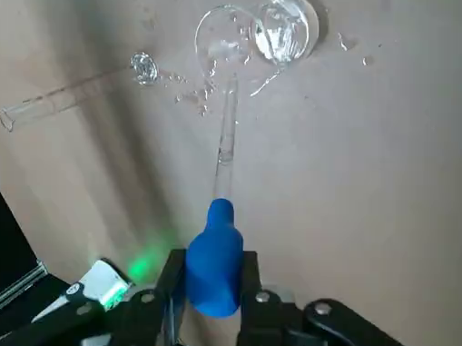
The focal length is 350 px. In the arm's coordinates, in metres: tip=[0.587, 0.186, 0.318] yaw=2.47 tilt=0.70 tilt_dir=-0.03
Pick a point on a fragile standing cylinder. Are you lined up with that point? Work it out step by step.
Fragile standing cylinder: pixel (71, 95)
Spot straight below the gripper: (388, 74)
Gap right in the picture: about -0.382 m
Gap up in the picture: about -0.056 m
Picture right, in the arm's axes = (cos(yaw), sin(yaw)) = (cos(2.47), sin(2.47)) = (-0.783, 0.622)
Picture up, in the arm's axes = (-sin(yaw), cos(yaw)) = (-0.622, -0.783)
Move = gap right * picture right + gap up * picture up = -0.382 * (-0.783, 0.622) + (-0.056) * (-0.622, -0.783) = (0.334, -0.194) m
Goal = tip + move = (0.587, 0.186) + (0.334, -0.194) = (0.921, -0.008) m
Distance to move = sqrt(0.334^2 + (-0.194)^2) = 0.386 m
Lined up (within 0.02 m)? 0.386 >= 0.02, so no
